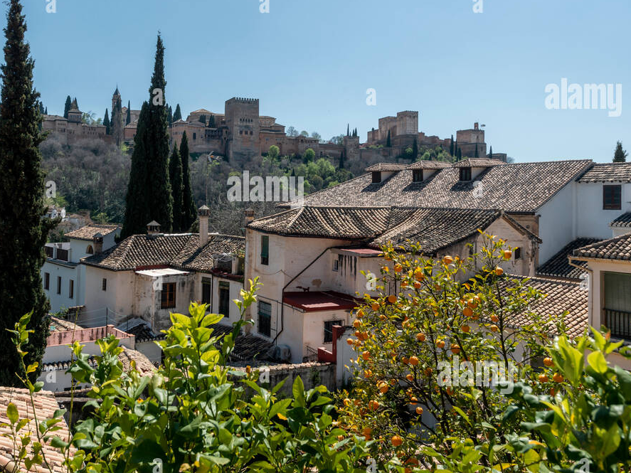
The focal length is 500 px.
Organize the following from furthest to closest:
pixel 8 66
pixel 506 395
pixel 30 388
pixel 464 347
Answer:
1. pixel 8 66
2. pixel 464 347
3. pixel 30 388
4. pixel 506 395

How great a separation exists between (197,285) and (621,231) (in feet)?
54.3

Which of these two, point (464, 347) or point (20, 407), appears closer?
point (464, 347)

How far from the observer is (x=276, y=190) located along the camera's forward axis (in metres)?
44.1

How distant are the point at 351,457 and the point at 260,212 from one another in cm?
3152

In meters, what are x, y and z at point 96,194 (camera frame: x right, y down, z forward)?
(-22.25, -4.28, 48.86)

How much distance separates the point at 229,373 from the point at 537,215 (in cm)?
2194

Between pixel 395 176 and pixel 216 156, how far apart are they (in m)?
52.0

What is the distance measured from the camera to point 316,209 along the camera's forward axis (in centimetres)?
1892

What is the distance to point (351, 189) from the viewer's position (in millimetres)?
30598

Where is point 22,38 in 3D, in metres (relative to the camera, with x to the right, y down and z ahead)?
(-7.50, -5.07, 12.04)

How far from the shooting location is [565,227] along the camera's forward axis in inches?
889

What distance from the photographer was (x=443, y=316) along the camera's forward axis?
11.6ft

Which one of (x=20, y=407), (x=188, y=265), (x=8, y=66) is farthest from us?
(x=188, y=265)

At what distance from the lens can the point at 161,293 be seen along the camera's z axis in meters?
19.5

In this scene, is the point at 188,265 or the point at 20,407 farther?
the point at 188,265

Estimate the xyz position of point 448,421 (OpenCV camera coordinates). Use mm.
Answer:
(800, 1125, 3193)

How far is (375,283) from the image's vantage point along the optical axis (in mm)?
3596

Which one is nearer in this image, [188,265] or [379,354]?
[379,354]

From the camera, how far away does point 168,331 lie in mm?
1636

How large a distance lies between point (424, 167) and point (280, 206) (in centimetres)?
895

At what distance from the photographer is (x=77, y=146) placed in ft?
210

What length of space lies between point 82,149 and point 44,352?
189ft
